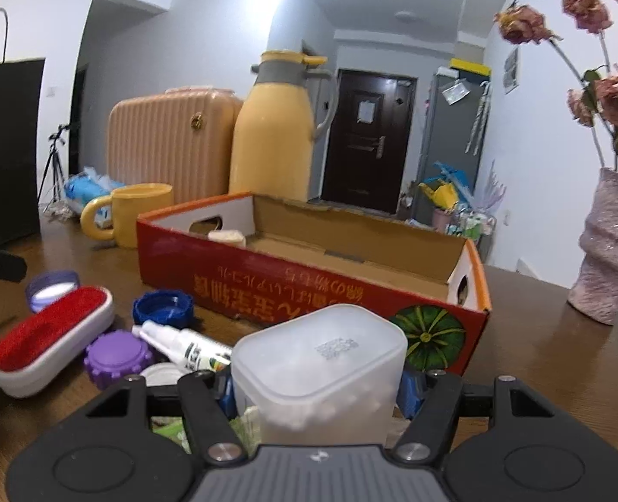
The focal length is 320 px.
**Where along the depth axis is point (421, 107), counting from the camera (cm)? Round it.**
405 cm

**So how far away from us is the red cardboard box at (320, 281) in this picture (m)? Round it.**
0.22 m

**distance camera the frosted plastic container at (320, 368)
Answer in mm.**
91 mm

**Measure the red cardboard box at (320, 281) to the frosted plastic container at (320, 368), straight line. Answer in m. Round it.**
0.13 m

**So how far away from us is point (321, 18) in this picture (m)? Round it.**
3.38 m

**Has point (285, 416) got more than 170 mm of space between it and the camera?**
No

